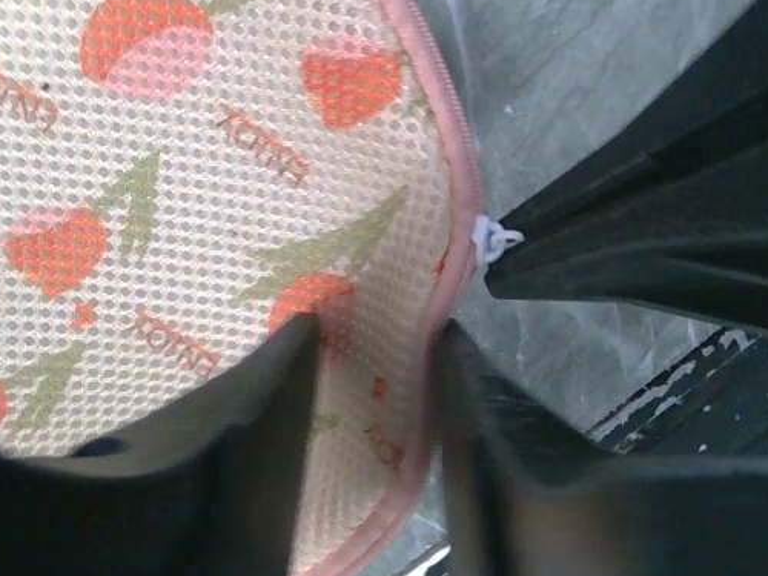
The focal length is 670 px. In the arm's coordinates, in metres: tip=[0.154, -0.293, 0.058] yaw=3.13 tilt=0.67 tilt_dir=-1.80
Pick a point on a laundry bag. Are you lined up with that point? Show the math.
Laundry bag: pixel (63, 109)
Spot straight below the gripper: (376, 327)
Gap right in the picture ≈ -0.064 m
Gap up in the picture ≈ 0.048 m
Picture right, in the arm's axes = (cos(yaw), sin(yaw)) = (cos(3.13), sin(3.13)) = (-1.000, 0.012)
Picture up, in the arm's axes = (-sin(yaw), cos(yaw)) = (-0.012, -1.000)
Move = gap right * picture right + gap up * picture up = -0.064 * (-1.000, 0.012) + 0.048 * (-0.012, -1.000) = (0.063, -0.049) m
Target = tip + move = (0.154, -0.293) + (0.063, -0.049) = (0.217, -0.342) m
Length of the move = sqrt(0.063^2 + (-0.049)^2) = 0.080 m
Lined up (within 0.02 m)? 0.080 >= 0.02, so no
